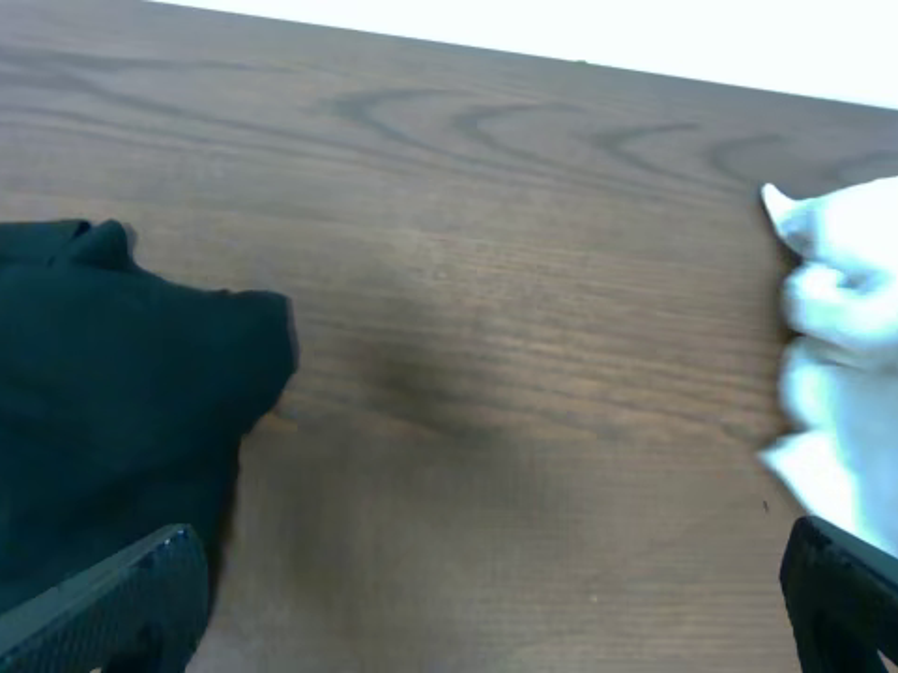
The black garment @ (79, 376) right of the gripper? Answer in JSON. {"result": false}
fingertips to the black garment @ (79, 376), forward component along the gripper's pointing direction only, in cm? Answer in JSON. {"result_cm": 14.6}
